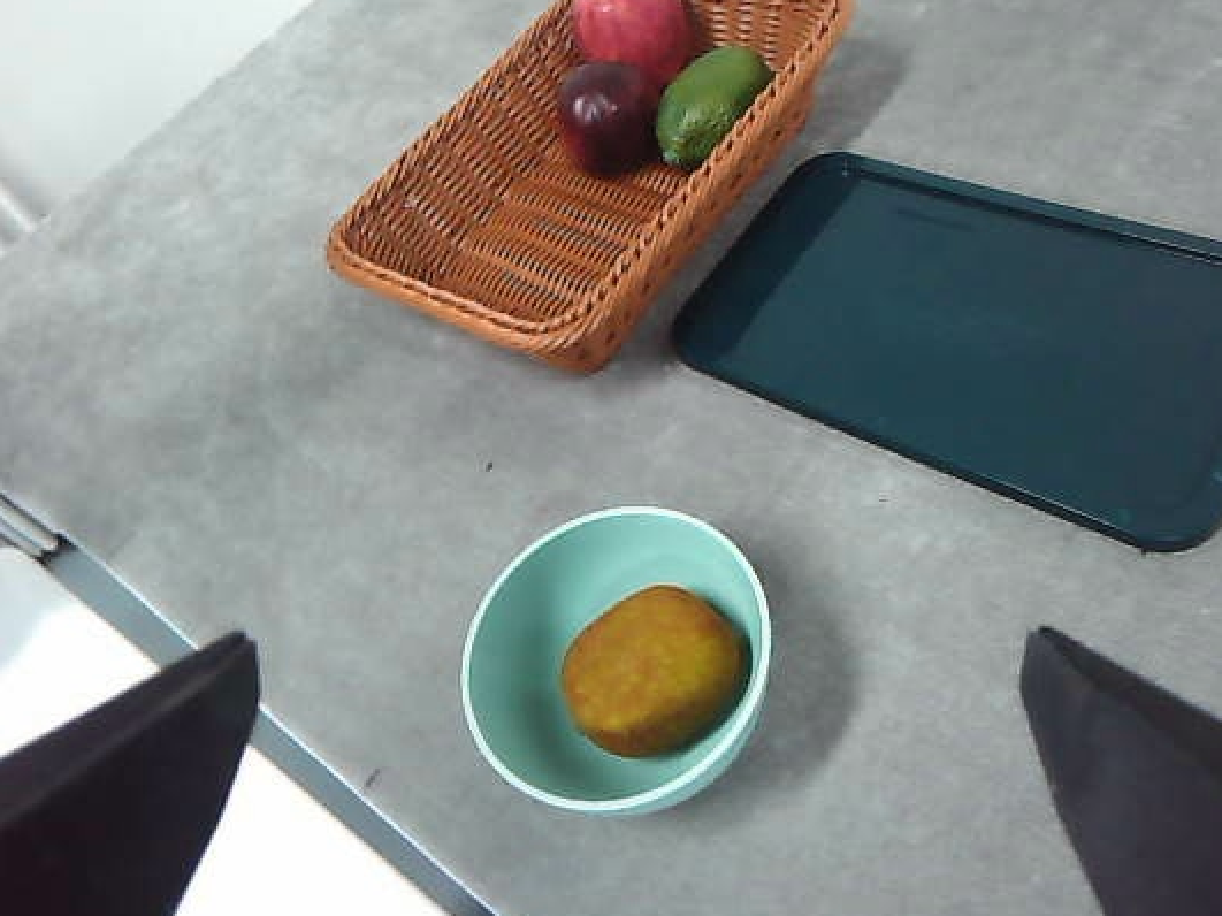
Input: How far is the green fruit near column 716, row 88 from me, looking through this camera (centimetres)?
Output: 56.2 cm
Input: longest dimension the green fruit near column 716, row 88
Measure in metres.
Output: 0.073 m
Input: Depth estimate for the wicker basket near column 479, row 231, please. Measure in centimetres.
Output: 62.6 cm
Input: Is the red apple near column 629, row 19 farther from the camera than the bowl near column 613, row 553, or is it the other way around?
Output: The red apple
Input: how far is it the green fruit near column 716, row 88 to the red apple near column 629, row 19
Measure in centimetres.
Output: 8.1 cm
